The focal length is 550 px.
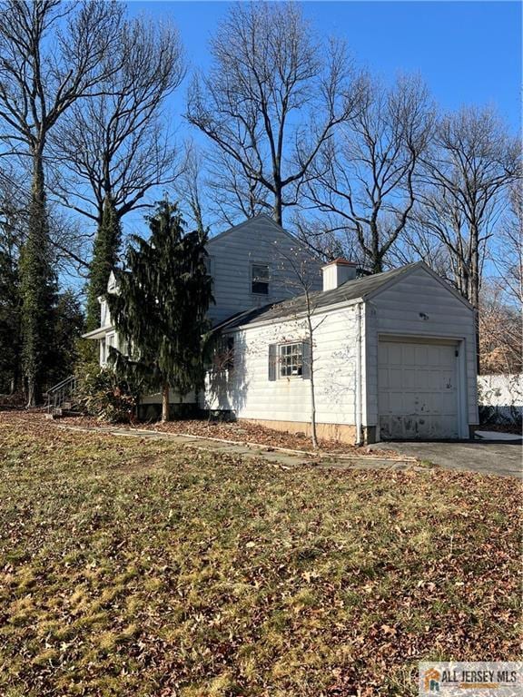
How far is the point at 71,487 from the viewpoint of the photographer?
7.53 m

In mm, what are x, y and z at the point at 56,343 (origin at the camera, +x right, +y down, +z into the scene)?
(-10204, -249, 27297)

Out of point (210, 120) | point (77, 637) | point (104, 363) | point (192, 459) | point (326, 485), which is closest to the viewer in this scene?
point (77, 637)

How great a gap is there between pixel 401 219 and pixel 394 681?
1074 inches

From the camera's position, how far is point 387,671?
3.35 meters

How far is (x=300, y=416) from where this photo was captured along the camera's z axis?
12594 mm

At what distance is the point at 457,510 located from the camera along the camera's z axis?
19.0 ft

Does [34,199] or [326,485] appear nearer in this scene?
[326,485]

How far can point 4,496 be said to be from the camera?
24.3 ft

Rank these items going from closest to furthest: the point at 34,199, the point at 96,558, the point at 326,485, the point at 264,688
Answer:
the point at 264,688
the point at 96,558
the point at 326,485
the point at 34,199

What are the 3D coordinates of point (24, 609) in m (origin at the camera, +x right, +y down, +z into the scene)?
(-1.98, 2.19, 4.59)

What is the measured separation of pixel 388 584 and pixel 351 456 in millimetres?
5100

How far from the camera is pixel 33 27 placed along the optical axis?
2073cm

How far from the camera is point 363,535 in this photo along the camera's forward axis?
523 cm

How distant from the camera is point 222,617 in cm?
416

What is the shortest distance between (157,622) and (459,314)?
9.96 meters

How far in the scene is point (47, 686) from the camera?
360 cm

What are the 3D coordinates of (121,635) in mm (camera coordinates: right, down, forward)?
(-1042, 2136, 4070)

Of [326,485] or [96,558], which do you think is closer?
[96,558]

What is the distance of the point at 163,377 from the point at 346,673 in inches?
486

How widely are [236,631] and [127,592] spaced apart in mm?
1199

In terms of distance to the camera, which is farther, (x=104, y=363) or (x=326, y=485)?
(x=104, y=363)

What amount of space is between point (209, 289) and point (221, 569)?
37.0ft
